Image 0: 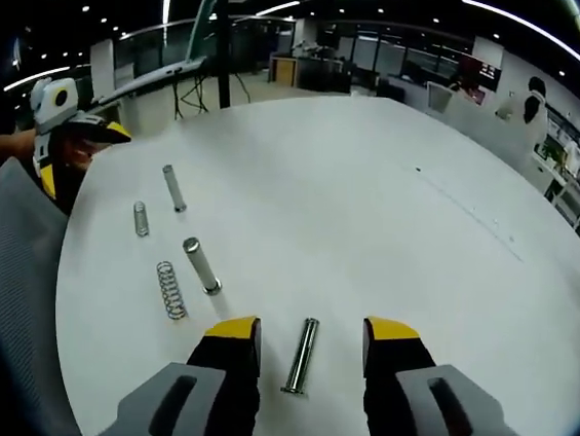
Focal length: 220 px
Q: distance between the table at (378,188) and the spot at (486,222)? 20.6 centimeters
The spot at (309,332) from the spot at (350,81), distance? 494.2 centimeters
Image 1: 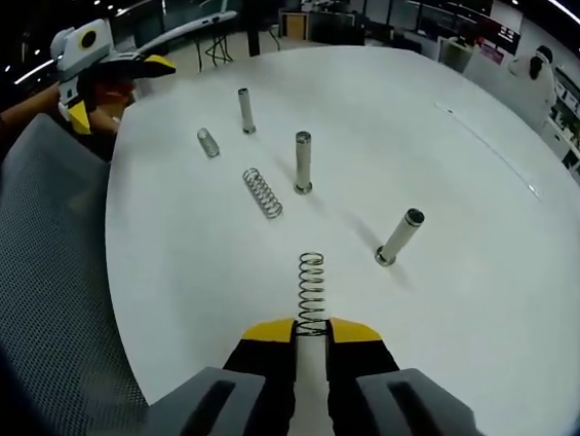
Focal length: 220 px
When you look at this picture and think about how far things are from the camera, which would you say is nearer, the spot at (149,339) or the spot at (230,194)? the spot at (149,339)
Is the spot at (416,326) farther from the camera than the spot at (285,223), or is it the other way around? the spot at (285,223)
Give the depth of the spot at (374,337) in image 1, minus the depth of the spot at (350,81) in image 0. -379.1 centimeters
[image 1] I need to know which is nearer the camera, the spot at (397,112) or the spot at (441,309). the spot at (441,309)
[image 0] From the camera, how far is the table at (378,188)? 28.8 centimeters
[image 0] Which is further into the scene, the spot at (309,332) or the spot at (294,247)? the spot at (294,247)
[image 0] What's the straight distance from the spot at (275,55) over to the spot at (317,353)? 555.9 centimeters
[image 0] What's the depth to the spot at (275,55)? 406.5 centimeters
